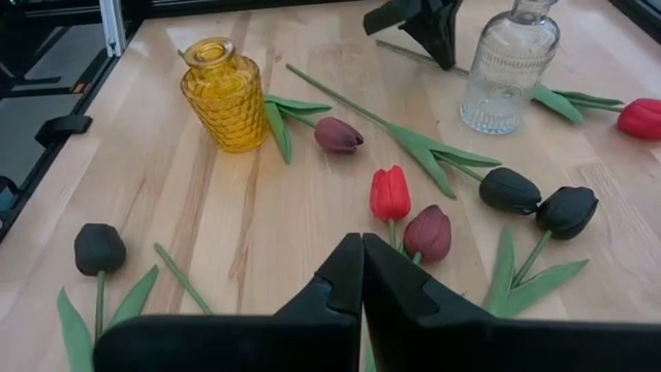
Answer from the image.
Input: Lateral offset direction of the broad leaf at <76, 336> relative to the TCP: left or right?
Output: Pretty sure it's left.
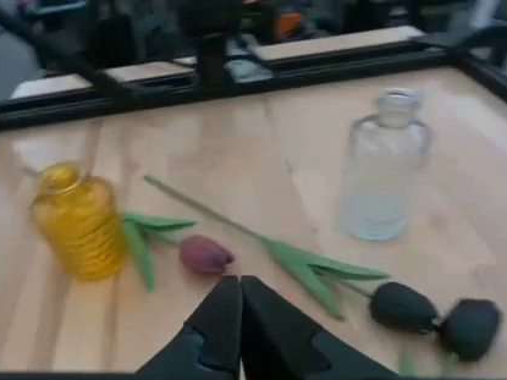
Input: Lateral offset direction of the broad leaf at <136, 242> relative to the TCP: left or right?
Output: Pretty sure it's left.
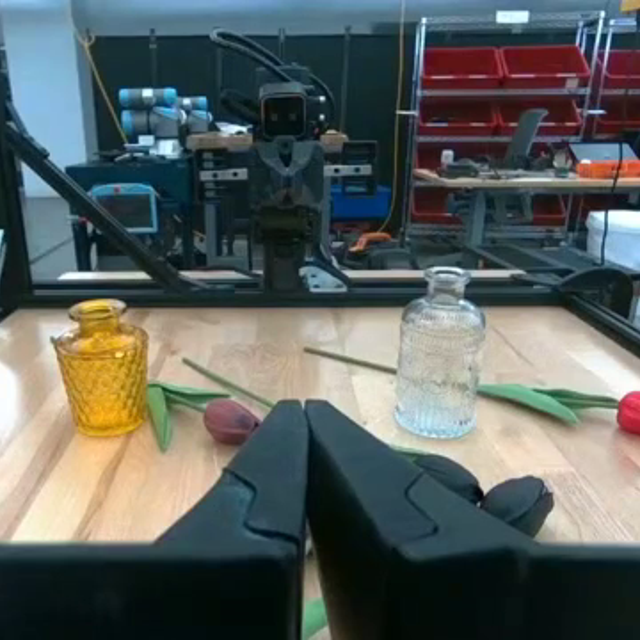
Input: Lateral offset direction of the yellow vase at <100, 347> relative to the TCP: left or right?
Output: Pretty sure it's left.
